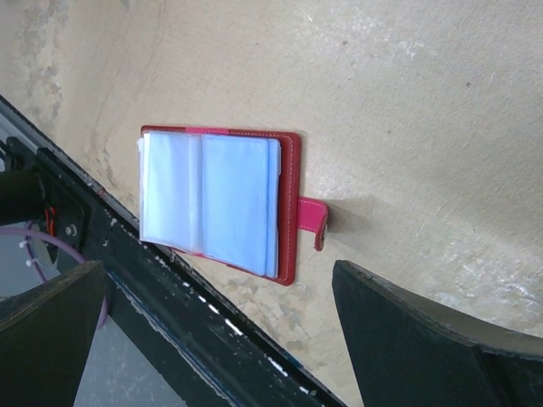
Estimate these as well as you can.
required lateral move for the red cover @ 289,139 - right
